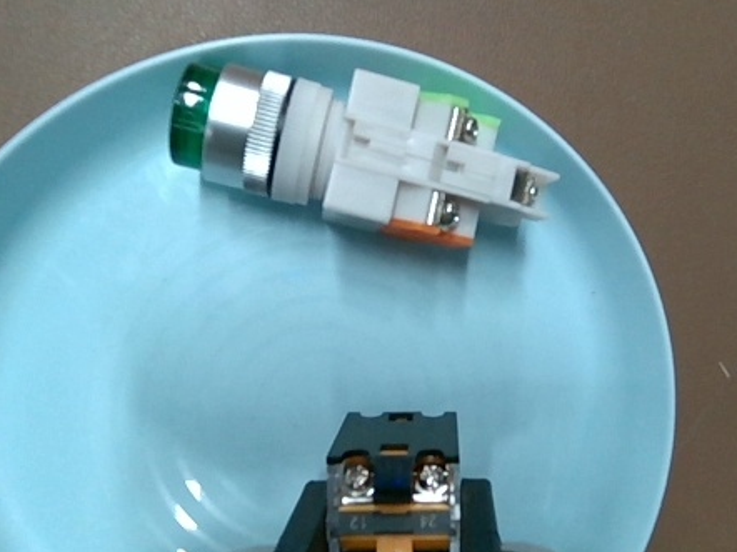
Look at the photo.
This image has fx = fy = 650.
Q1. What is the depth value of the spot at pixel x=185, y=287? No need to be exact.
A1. approx. 17 cm

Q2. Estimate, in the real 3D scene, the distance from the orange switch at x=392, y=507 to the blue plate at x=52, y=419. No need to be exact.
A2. approx. 9 cm

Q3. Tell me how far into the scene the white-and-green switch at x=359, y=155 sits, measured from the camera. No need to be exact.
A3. approx. 13 cm

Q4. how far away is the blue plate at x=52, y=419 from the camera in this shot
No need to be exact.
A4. approx. 16 cm

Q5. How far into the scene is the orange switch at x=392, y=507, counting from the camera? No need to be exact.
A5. approx. 14 cm

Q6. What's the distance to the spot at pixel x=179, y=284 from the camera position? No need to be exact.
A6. approx. 17 cm

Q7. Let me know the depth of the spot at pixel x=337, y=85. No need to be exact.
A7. approx. 15 cm

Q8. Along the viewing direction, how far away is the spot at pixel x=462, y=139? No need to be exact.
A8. approx. 14 cm

